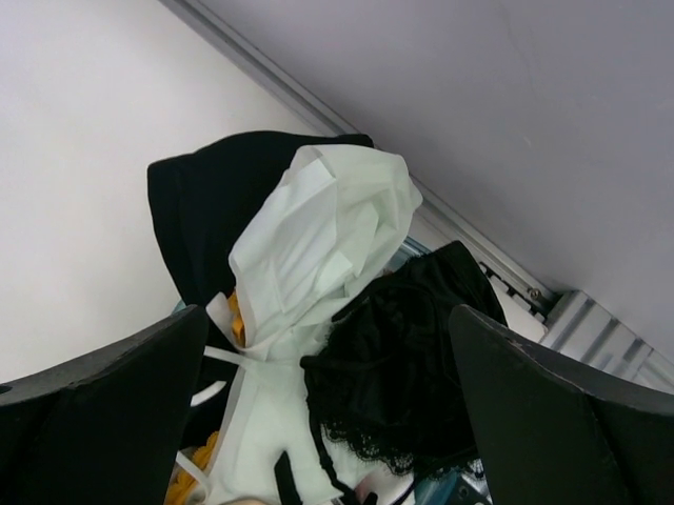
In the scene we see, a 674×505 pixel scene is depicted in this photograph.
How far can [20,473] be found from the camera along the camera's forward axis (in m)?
0.062

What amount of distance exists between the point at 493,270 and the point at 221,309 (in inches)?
11.53

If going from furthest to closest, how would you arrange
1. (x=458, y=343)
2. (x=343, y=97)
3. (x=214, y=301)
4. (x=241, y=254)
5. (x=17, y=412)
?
1. (x=343, y=97)
2. (x=214, y=301)
3. (x=241, y=254)
4. (x=458, y=343)
5. (x=17, y=412)

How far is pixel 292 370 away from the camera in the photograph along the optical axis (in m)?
0.286

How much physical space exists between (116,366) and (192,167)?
0.222 m

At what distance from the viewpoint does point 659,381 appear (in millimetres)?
397

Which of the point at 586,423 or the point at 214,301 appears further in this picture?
the point at 214,301

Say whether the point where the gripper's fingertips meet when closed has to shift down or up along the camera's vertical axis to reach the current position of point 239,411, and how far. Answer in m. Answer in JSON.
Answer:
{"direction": "down", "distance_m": 0.086}

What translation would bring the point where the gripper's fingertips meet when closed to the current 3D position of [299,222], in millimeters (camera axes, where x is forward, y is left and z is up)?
(74, 16, 38)

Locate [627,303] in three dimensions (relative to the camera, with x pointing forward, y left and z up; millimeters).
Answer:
(368, -262, -43)

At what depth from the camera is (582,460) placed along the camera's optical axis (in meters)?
0.071

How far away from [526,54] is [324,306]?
0.652 feet

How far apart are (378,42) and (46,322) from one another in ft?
1.316

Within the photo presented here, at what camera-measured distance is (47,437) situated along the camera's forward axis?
0.067 meters

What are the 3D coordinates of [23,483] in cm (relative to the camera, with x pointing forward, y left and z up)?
(6.3, 4.9, -3.5)

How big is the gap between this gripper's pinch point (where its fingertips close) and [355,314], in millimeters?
145

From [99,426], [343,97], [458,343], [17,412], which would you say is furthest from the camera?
[343,97]

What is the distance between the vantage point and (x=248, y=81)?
1.461 feet

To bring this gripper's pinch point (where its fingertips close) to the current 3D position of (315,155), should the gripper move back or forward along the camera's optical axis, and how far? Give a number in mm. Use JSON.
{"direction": "forward", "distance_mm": 68}

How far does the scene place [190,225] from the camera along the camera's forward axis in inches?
11.04

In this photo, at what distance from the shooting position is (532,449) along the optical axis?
0.292 feet

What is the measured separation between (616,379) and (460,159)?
309mm

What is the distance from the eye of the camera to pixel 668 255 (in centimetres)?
28.2

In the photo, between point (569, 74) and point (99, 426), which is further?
point (569, 74)

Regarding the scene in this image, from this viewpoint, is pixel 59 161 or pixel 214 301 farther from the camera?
pixel 59 161

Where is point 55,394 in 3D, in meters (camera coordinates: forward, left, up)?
(0.071, 0.049, -0.024)

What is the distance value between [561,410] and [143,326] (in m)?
0.402
